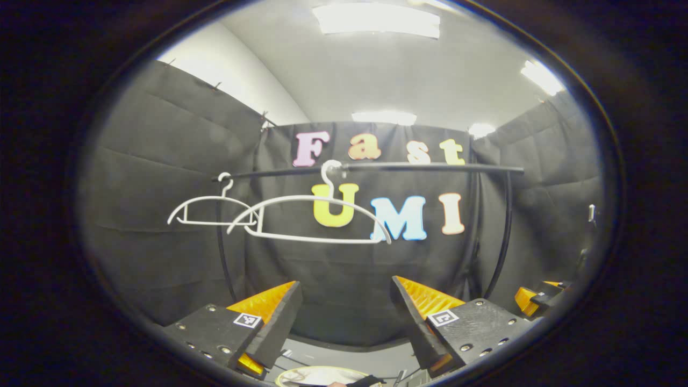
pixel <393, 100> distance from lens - 2559 mm
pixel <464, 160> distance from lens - 1109 mm
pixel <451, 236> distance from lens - 1002 mm
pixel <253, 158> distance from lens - 1387 mm
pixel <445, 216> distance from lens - 1036 mm
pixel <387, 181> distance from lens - 1185 mm
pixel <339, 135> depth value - 1391 mm
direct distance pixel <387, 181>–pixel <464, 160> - 701 mm
